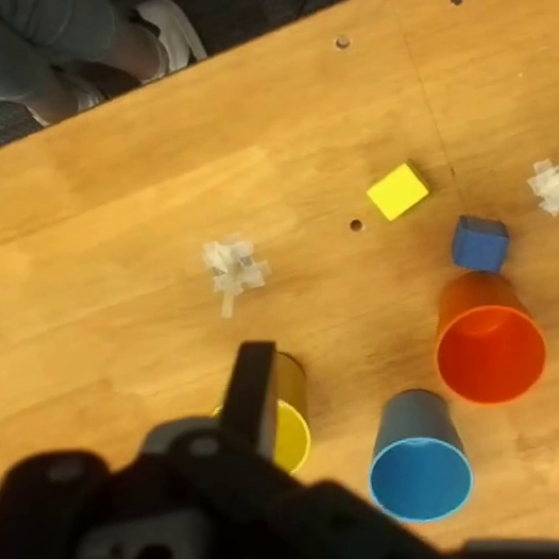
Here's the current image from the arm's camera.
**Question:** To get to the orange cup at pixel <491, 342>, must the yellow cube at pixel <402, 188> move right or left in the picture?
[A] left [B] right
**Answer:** B

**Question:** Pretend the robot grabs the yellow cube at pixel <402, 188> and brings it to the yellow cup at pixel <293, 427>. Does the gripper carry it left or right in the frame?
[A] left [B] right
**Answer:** A

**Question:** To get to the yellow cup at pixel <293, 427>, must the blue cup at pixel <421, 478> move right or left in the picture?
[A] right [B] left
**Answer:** B

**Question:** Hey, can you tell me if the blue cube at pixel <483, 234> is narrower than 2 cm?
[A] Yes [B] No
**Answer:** B

